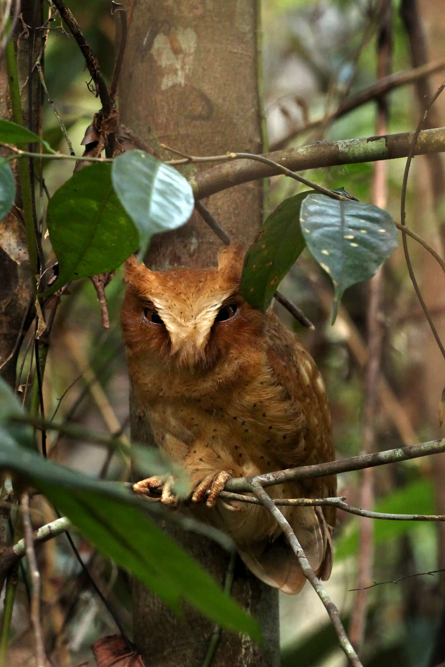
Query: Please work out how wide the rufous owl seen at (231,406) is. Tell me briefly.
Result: Probably around 106 mm.
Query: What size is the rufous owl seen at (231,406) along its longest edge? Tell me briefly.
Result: Roughly 183 mm at its longest.
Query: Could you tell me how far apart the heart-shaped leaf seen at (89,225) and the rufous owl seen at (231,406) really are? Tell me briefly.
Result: Roughly 133 mm in a straight line.
